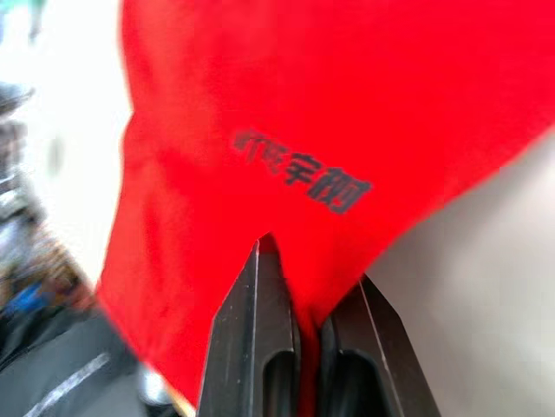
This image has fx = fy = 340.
Operator: In this image, is the spot at pixel x=487, y=314 over 6.6 inches away from the camera? (Y/N)
Robot: N
Operator: What's the range from the camera to the spot at pixel x=492, y=380? Say it as you would aloud.
Robot: three inches
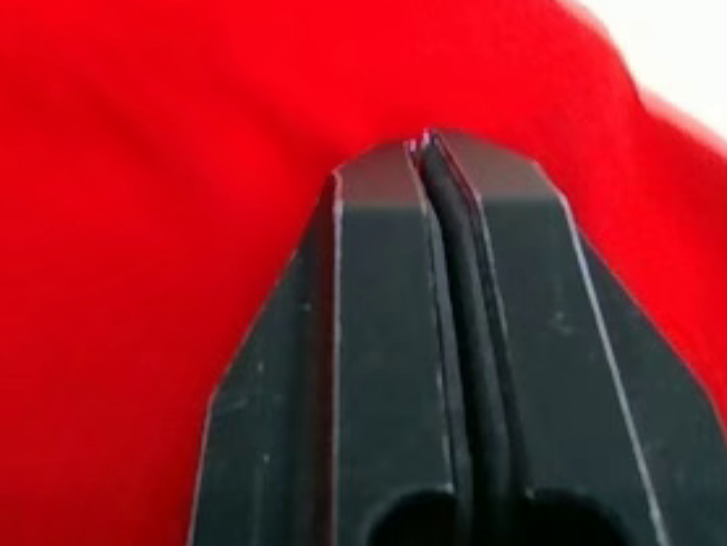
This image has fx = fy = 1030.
Operator: In this image, is the spot at pixel x=37, y=37 over 3 inches away from the camera? (Y/N)
Robot: Y
Operator: What's the range from the camera to the spot at pixel x=553, y=58? Say it as you would aloud.
Robot: four inches
